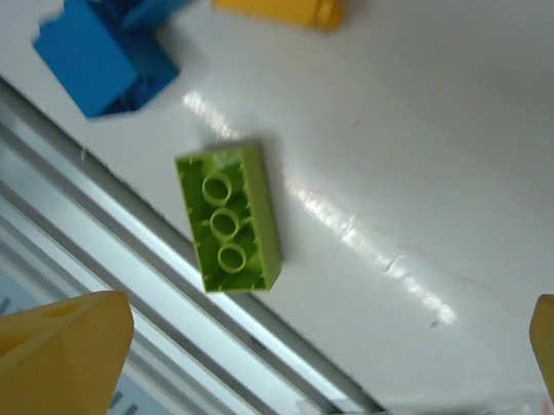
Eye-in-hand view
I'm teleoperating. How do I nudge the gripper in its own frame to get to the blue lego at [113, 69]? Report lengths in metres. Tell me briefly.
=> Go 0.086 m left, 0.037 m up and 0.088 m forward.
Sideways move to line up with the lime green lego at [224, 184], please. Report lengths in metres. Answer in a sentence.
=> I need to move sideways to line up with the lime green lego at [224, 184], and the move is 0.047 m left.
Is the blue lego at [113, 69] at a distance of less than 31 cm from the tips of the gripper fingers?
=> Yes.
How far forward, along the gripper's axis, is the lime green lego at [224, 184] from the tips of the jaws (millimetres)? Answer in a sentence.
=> Ignoring sideways offset, the lime green lego at [224, 184] is ahead of the fingertips along the gripper's pointing direction by 87 mm.
